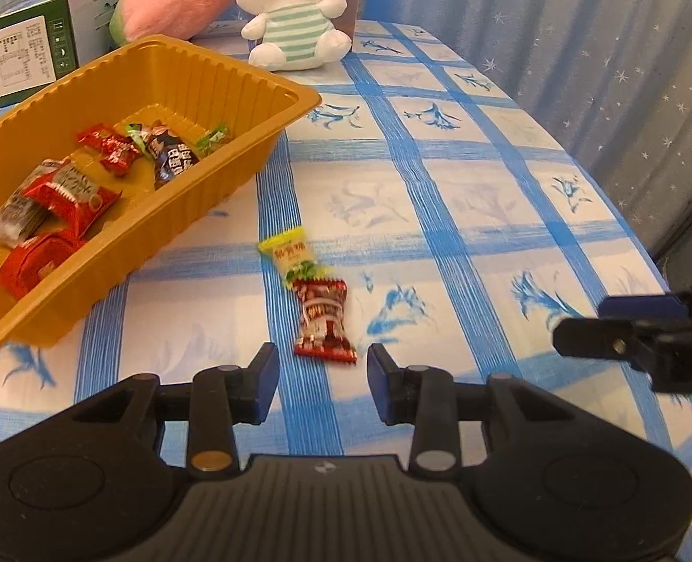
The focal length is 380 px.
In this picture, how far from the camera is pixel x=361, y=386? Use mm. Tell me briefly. The camera's distance to pixel x=361, y=386 comes out to 201 millimeters.
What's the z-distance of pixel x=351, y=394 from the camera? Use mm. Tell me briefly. The distance between the lens and pixel x=351, y=394 is 198 millimeters.
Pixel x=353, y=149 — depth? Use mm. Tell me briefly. The distance between the lens and pixel x=353, y=149 is 319 millimeters.
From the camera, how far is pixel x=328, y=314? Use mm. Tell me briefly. From the lens, pixel x=328, y=314 is about 205 millimeters away.
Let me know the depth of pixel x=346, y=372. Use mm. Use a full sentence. The estimated depth of pixel x=346, y=372 from the camera is 204 millimeters.
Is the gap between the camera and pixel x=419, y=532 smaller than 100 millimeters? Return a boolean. True
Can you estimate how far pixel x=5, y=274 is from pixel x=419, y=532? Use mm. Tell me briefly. The Euclidean distance from pixel x=419, y=532 to pixel x=5, y=274 measures 269 millimeters.
